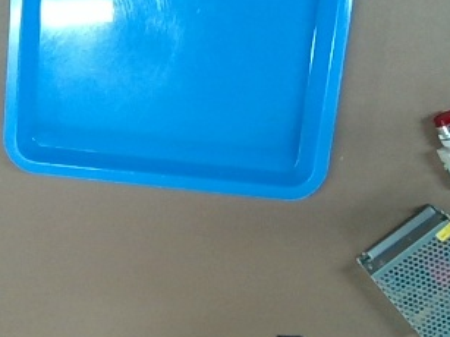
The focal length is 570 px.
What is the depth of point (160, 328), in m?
0.644
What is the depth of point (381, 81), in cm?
58.7
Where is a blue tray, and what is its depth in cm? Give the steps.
Pixel: (178, 44)
Endpoints: (9, 36), (341, 68)
Size in pixels = √((341 - 9)² + (68 - 36)²) = 334 px
Actual size ≈ 33.2 cm
Distance from the camera = focal length · actual size / size in pixels = 570 · 33.2 / 334 = 56.7 cm
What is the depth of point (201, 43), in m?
0.588
